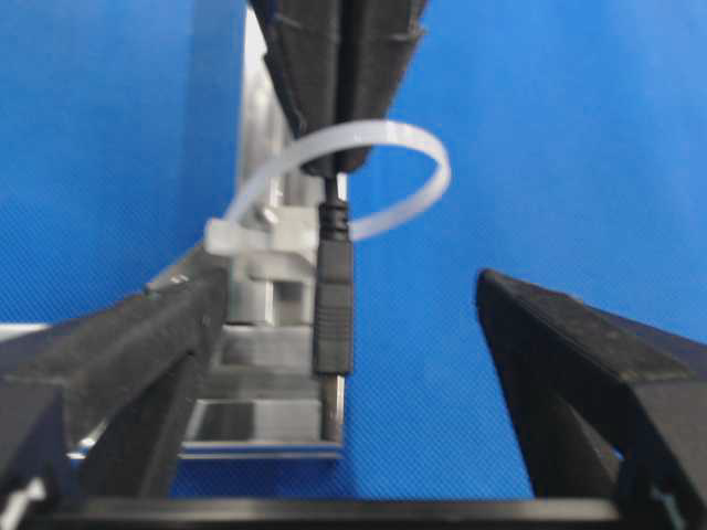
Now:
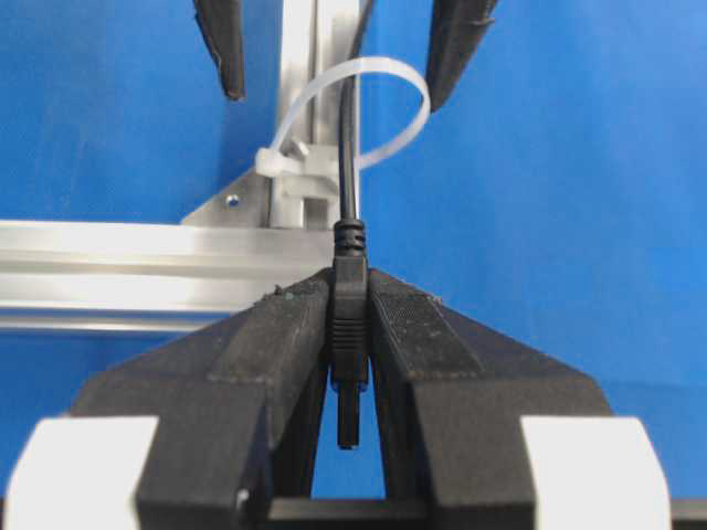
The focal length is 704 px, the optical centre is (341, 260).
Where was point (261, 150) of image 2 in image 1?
[213, 221]
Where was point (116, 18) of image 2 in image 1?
[44, 34]
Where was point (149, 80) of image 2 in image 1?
[84, 112]
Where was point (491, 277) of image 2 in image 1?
hidden
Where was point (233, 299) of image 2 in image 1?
hidden
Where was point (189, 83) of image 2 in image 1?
[134, 115]
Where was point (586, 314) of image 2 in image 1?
hidden
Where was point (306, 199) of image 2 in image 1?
[275, 282]
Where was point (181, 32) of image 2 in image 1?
[125, 50]
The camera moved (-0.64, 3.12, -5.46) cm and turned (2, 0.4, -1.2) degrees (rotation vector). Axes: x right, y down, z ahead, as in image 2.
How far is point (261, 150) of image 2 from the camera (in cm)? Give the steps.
Match in image 1: (213, 221)
Lens distortion: small
Without the rotation = (213, 221) rotated by (-2, -0.4, 1.2) degrees = (209, 243)
Disparity in y = 243 - 150 = 93 px
Pixels from centre = 243 - 260 = -17 px
Depth = (focal length * move down - pixels from centre * move ahead) / disparity = (704 * 3.12 - (-17) * (-5.46)) / 93 = (2196.48 - 92.82) / 93 = 2103.66 / 93 = 22.6 cm
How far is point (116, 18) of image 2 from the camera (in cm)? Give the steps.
Match in image 1: (44, 34)
Lens distortion: small
Without the rotation = (44, 34) rotated by (-2, -0.4, 1.2) degrees = (46, 54)
Disparity in x = 46 - 116 = -70 px
Pixels from centre = 46 - 341 = -295 px
Depth = (focal length * move right - pixels from centre * move ahead) / disparity = (704 * (-0.64) - (-295) * (-5.46)) / (-70) = (-450.56 - 1610.7) / (-70) = -2061.26 / (-70) = 29.4 cm
